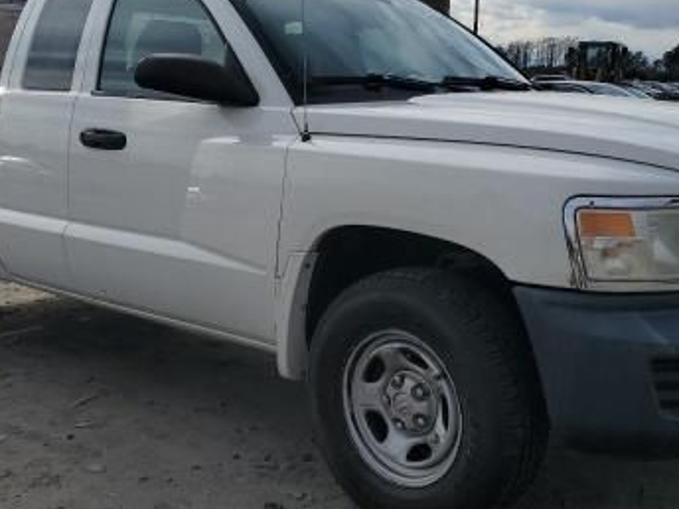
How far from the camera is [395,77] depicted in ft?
13.4

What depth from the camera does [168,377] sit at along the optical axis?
206 inches

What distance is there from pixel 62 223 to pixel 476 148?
2.19m

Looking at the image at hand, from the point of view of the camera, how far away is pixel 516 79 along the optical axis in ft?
15.2

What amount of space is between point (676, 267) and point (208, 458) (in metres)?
2.08

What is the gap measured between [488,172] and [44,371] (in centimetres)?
308

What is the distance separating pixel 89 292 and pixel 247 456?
1.10m

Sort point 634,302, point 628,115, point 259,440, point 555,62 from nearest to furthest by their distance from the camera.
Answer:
point 634,302 → point 628,115 → point 259,440 → point 555,62

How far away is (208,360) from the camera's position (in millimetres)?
5569

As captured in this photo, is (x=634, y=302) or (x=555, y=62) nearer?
(x=634, y=302)

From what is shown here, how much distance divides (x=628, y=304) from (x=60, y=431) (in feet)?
8.55

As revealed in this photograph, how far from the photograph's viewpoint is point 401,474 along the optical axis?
3.50 meters

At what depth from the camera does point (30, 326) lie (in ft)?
20.5

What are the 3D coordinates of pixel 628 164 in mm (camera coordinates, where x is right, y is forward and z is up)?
(842, 3014, 262)

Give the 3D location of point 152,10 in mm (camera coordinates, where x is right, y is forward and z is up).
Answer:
(-808, 4458, 1055)

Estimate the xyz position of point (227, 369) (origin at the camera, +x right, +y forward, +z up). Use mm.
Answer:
(-585, 5403, -605)

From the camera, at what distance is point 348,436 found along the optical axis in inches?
141

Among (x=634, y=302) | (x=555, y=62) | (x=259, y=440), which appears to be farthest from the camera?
(x=555, y=62)

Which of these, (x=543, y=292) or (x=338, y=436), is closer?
(x=543, y=292)

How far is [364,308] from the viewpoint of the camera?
343 cm

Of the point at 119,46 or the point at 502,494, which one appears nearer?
the point at 502,494

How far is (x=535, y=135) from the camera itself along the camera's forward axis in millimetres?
3166

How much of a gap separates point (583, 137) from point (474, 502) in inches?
46.6
